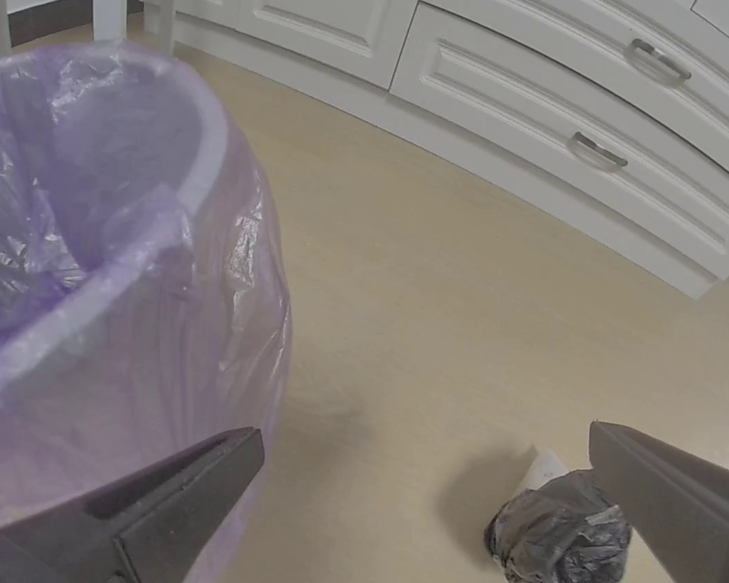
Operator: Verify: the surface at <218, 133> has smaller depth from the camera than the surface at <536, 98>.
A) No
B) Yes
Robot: B
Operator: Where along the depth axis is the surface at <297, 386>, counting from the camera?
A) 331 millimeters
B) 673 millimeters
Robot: A
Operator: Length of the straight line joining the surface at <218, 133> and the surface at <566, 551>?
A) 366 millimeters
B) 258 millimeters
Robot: B
